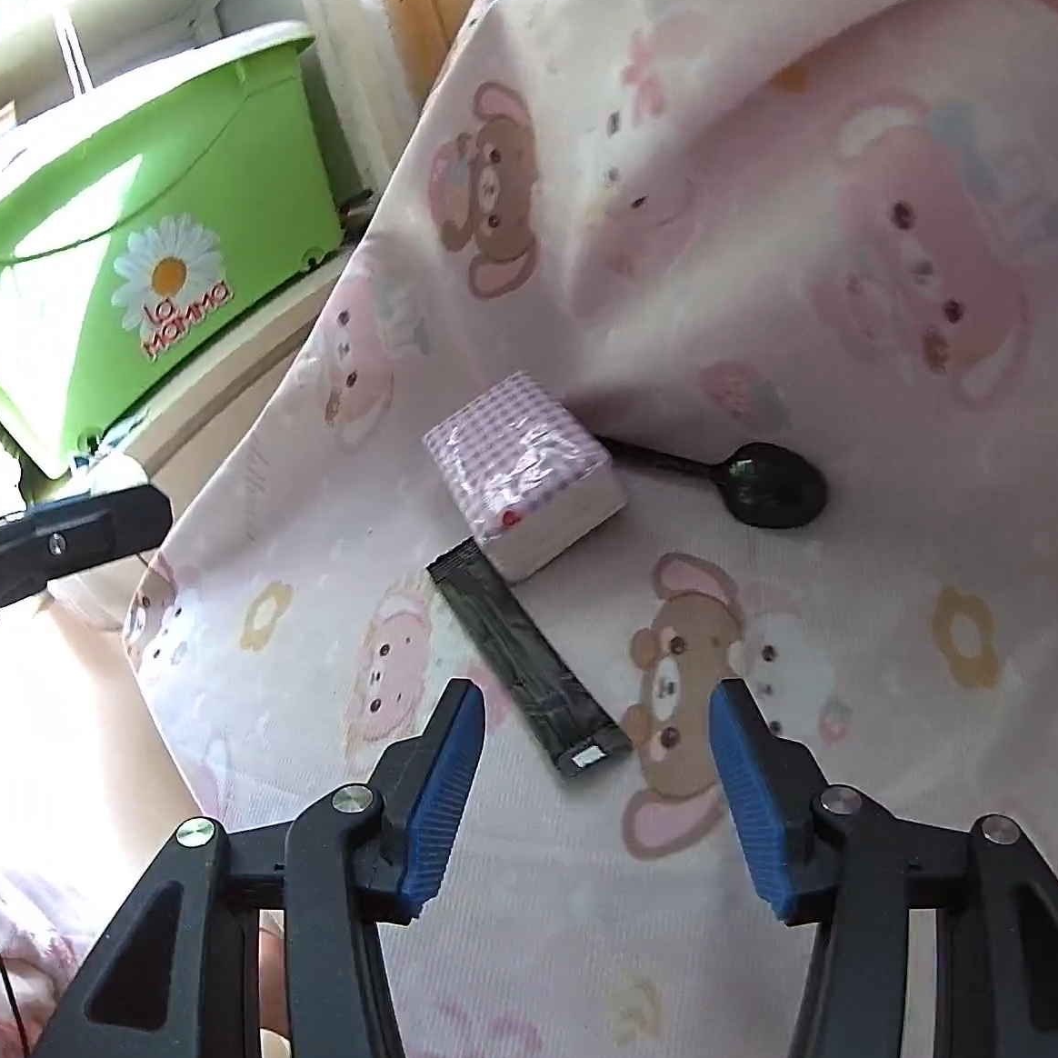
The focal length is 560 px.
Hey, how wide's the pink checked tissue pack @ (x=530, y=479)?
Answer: Approximately 50 mm.
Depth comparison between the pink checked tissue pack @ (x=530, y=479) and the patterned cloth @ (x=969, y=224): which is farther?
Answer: The pink checked tissue pack.
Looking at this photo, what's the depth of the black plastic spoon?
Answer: Approximately 188 mm.
